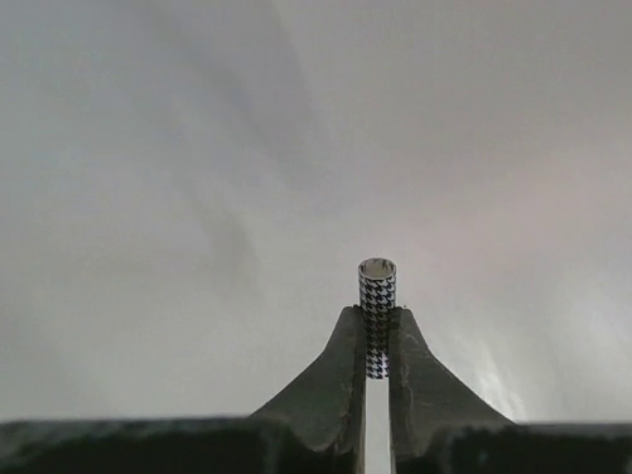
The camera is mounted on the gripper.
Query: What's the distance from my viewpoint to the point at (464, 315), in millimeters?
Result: ~204 mm
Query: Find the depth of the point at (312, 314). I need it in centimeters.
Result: ~19.9 cm
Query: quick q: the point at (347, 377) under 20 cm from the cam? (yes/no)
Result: Yes
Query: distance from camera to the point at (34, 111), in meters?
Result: ~0.162 m
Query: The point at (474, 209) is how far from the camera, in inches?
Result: ~7.2 in
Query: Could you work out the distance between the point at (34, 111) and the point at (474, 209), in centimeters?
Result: ~13.6 cm
